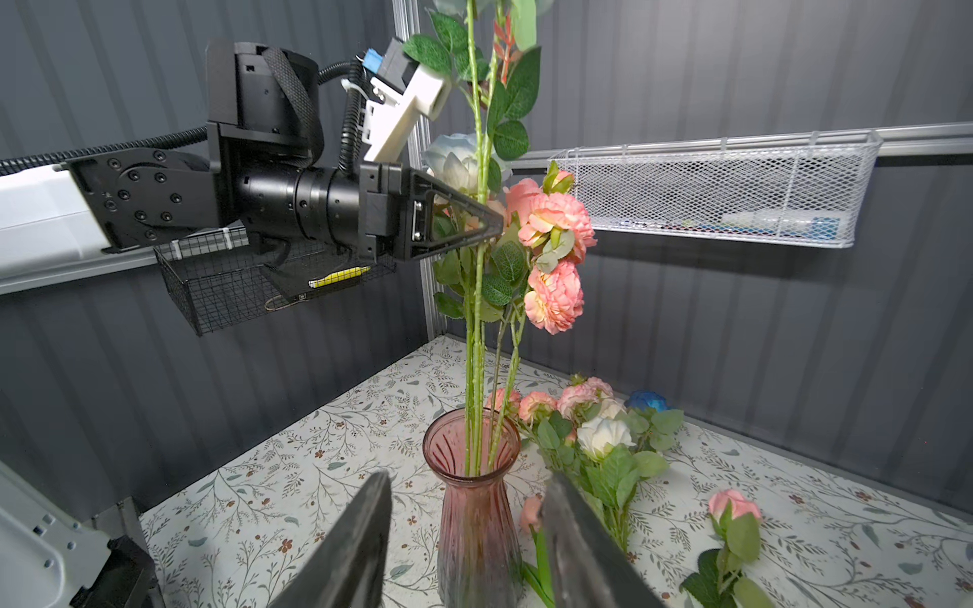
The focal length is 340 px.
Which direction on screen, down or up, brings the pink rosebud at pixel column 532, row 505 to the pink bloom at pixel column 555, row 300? up
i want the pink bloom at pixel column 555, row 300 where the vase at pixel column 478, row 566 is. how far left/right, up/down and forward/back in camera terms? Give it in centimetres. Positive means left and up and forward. (+7.2, -25.7, +3.0)
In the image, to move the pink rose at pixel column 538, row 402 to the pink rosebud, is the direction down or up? down
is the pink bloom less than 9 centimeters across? Yes
